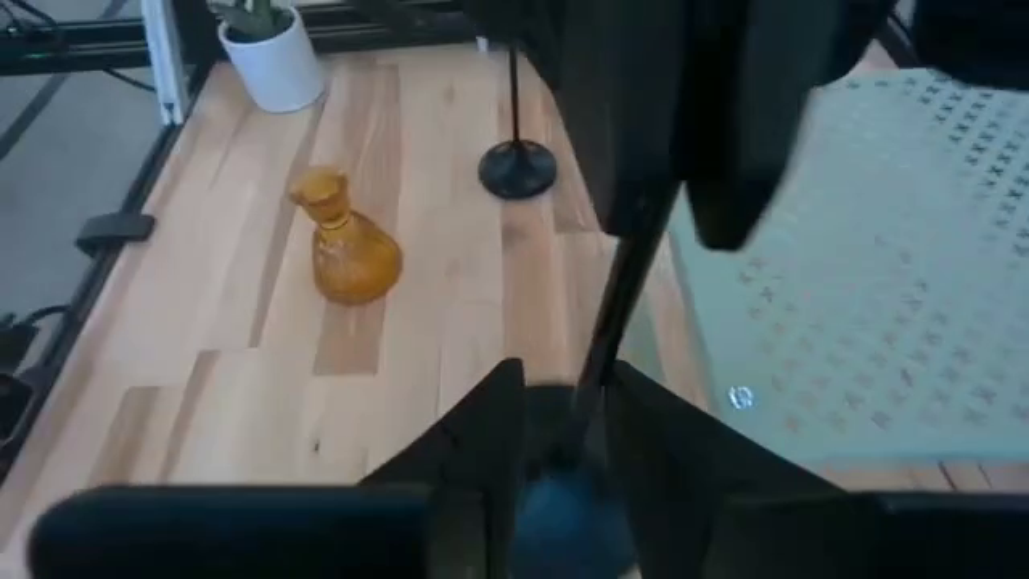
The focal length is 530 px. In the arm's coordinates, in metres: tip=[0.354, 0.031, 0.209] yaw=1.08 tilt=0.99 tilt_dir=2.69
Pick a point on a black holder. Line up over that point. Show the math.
Black holder: at (520, 163)
Going straight down, the gripper lands at: (556, 564)
Error right in the picture ≈ -0.019 m
Error up in the picture ≈ 0.303 m
Picture right, in the arm's axes = (cos(yaw), sin(yaw)) = (cos(1.08), sin(1.08)) = (0.471, 0.882)
Picture up, in the arm's axes = (-sin(yaw), cos(yaw)) = (-0.882, 0.471)
Move = error right × picture right + error up × picture up = -0.019 × (0.471, 0.882) + 0.303 × (-0.882, 0.471) = (-0.276, 0.126) m
Goal = tip + move = (0.354, 0.031) + (-0.276, 0.126) = (0.078, 0.157) m
Distance to move = √((-0.276)² + 0.126²) = 0.303 m
Lined up before moving (within 0.02 m)? 0.303 ≥ 0.02, so no
